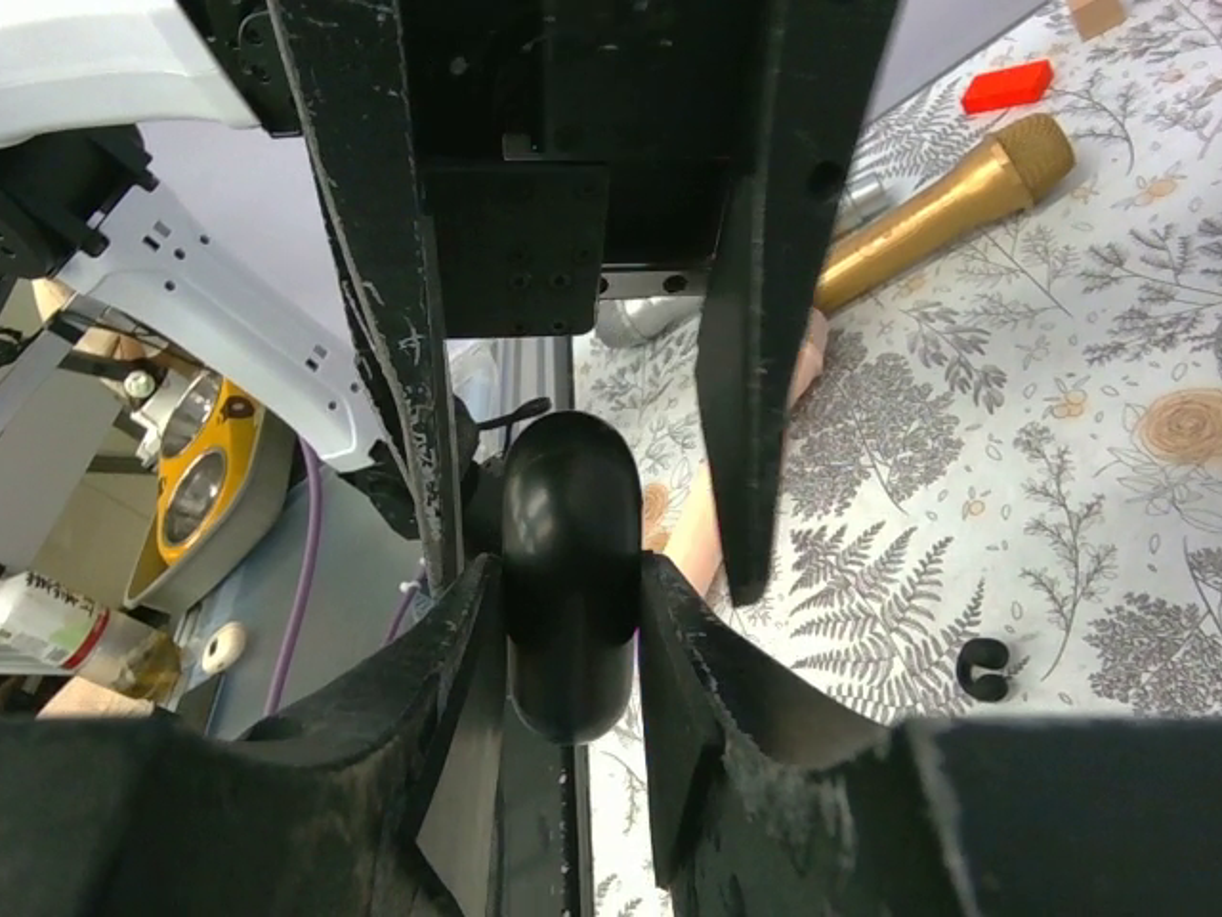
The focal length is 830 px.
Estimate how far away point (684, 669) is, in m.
0.090
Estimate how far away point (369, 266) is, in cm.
14.6
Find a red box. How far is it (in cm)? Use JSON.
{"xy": [1011, 86], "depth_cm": 54.2}
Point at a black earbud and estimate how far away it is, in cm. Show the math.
Position in the image: (982, 654)
Edges: (982, 639), (982, 700)
Size in pixels = 700 - 639 = 61 px
Real size ≈ 2.5 cm
Distance from the camera = focal length * real size / size in pixels = 830 * 2.5 / 61 = 34.0 cm
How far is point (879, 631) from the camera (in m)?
0.396
